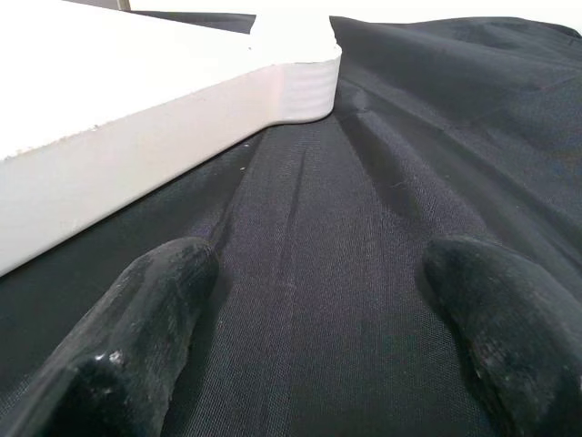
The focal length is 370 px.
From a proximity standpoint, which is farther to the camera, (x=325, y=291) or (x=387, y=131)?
(x=387, y=131)

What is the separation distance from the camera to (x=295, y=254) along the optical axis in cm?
12.1

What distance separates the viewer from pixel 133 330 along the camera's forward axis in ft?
0.198

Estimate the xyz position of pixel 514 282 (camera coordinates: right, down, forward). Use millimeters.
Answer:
(42, 13, 69)

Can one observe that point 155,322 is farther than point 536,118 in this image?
No

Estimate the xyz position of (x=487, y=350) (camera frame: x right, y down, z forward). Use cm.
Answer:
(3.8, 2.7, 7.1)

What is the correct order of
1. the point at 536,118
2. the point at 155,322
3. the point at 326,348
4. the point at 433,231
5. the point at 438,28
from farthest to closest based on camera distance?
1. the point at 438,28
2. the point at 536,118
3. the point at 433,231
4. the point at 326,348
5. the point at 155,322

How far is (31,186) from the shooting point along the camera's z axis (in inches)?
3.94

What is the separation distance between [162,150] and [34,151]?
1.74 inches

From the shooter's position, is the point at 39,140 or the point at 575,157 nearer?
the point at 39,140

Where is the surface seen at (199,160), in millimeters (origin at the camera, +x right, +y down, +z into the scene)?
(-38, -22, 153)

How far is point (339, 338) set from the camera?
95 mm

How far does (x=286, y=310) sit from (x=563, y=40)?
417mm

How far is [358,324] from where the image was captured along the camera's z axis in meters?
0.099

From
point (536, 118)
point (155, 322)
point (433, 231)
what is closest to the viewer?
point (155, 322)

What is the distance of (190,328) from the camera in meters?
0.082

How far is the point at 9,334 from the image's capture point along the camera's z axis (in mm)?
96

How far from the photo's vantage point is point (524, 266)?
7.2 cm

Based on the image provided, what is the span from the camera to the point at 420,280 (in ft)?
0.366

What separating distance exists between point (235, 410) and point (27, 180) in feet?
0.264

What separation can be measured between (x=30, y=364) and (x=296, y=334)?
0.066 meters

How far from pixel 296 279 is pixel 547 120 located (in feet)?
0.569

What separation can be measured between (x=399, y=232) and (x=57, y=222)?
111mm
